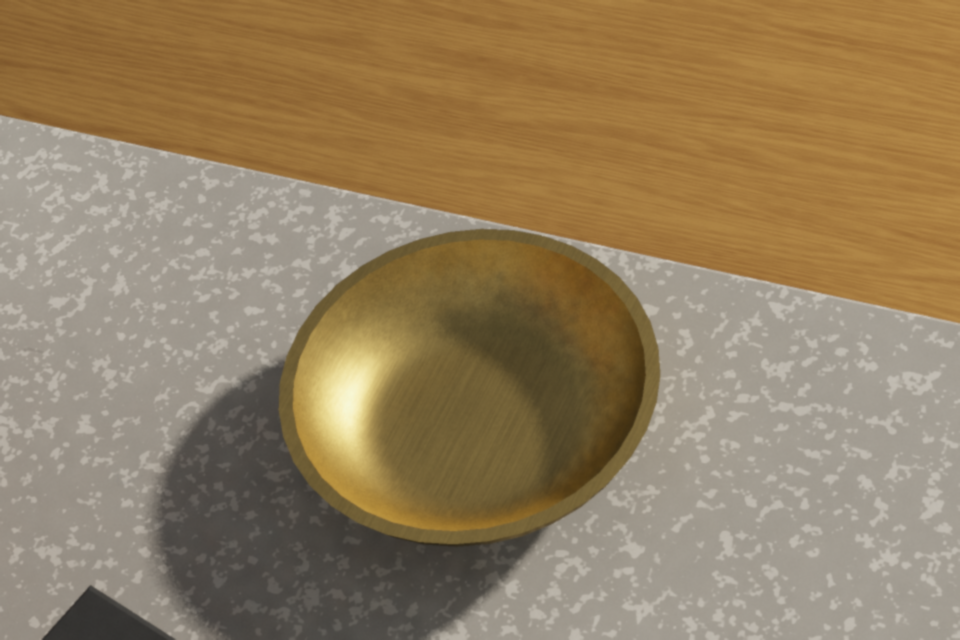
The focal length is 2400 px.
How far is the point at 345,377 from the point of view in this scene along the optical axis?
0.51 metres

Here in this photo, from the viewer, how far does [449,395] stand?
20.02 inches

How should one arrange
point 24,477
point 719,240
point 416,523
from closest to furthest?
1. point 416,523
2. point 24,477
3. point 719,240

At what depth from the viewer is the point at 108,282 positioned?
545mm

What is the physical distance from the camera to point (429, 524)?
484 millimetres

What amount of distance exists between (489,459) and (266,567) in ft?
0.17

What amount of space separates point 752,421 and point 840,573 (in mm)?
41

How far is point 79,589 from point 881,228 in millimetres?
1113

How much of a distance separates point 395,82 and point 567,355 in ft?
3.91

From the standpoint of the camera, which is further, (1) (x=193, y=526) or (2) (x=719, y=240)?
(2) (x=719, y=240)

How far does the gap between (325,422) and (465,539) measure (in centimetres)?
4.8

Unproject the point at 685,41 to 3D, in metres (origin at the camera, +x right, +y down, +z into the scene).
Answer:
(0.143, -0.194, 1.671)

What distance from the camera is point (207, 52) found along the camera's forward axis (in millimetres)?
1728

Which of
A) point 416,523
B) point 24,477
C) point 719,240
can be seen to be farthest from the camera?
point 719,240

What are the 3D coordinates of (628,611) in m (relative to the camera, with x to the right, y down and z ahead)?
(0.029, 0.058, 0.476)

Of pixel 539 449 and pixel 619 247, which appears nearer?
pixel 539 449

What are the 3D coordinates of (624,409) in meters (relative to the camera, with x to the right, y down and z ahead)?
(0.030, 0.018, 0.492)

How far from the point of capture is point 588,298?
1.664 ft

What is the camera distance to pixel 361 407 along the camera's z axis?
508mm

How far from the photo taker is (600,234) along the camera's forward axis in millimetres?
1578

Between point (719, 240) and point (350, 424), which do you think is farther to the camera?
point (719, 240)

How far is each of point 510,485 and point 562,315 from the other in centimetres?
4.1

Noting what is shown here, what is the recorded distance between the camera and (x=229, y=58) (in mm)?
1721
